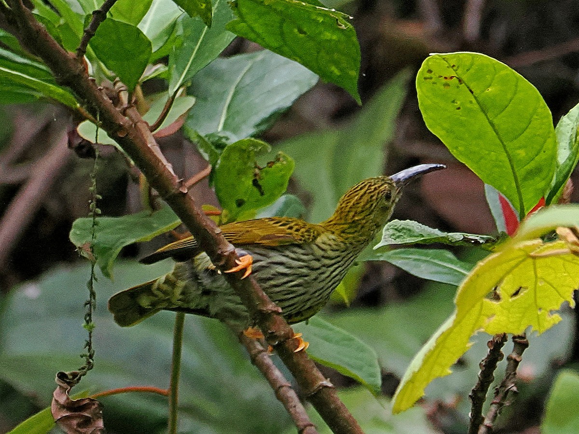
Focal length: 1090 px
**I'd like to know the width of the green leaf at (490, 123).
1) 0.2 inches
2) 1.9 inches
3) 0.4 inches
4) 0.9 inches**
2

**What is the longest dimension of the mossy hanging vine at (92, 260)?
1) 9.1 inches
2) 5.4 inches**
2

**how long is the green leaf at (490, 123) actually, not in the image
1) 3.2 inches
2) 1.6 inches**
1

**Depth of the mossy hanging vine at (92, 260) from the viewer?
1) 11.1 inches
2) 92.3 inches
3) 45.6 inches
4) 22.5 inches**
4

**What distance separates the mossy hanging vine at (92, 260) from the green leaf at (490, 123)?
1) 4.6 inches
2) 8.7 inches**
2

